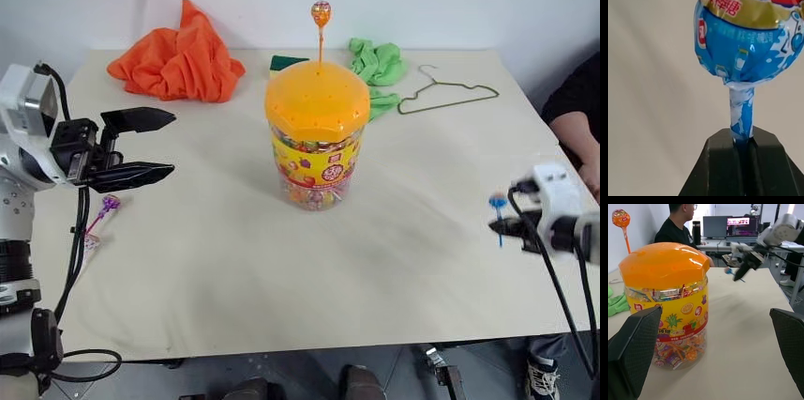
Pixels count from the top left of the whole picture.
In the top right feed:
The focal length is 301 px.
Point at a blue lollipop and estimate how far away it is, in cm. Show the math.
Position in the image: (750, 24)
Edges: (694, 20), (781, 70)
Size in pixels = √((781 − 694)² + (70 − 20)²) = 100 px
Physical size ≈ 2.7 cm
Distance from the camera = focal length × physical size / size in pixels = 301 × 2.7 / 100 = 8.1 cm
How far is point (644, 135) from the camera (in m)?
0.15
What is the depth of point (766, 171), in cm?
7.2
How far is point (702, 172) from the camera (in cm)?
7.3
